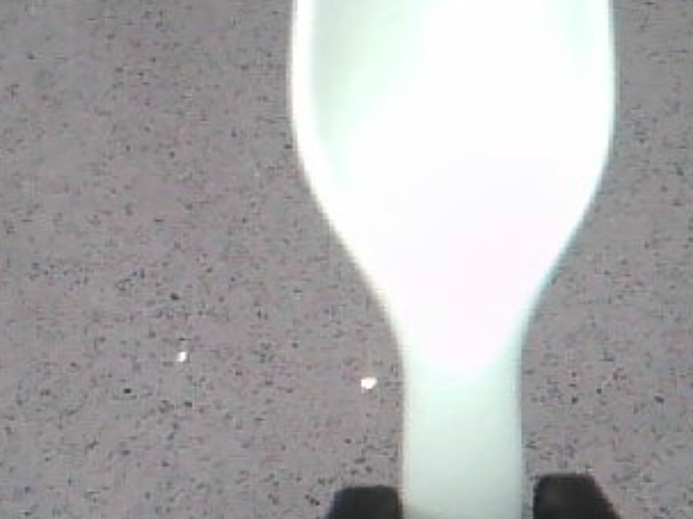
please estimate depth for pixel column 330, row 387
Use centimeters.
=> 44.4 cm, roughly.
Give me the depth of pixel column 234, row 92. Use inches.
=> It's 21.5 in away.
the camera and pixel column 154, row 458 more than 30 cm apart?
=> Yes
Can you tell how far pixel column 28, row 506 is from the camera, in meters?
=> It's roughly 0.425 m from the lens.
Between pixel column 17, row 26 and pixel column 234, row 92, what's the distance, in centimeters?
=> Around 12.1 cm.
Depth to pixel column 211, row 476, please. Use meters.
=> The depth is 0.425 m.
